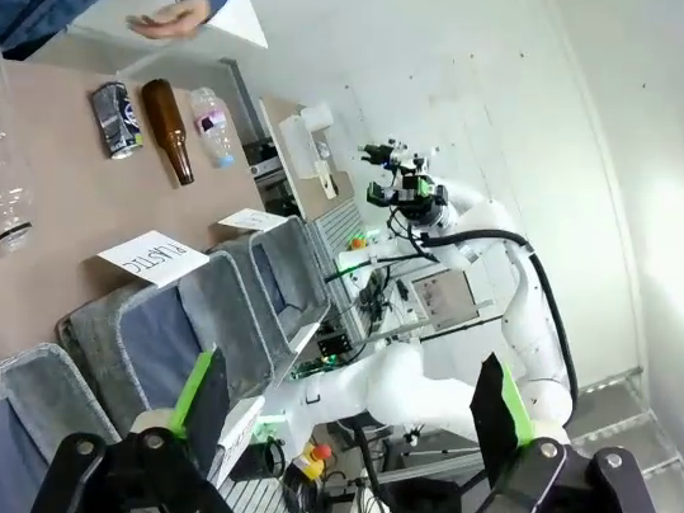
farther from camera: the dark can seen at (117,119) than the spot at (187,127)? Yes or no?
No
